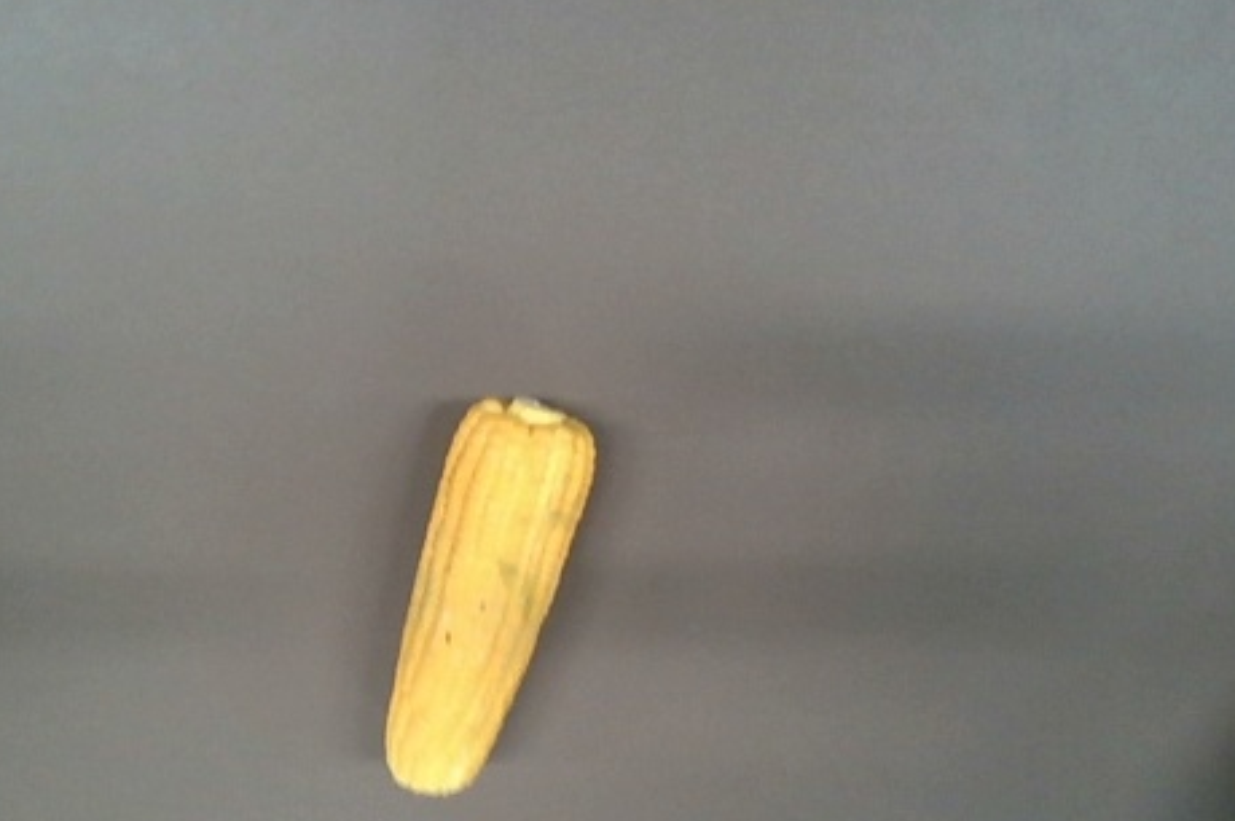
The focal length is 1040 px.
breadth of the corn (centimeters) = 5.0
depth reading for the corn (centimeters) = 36.3
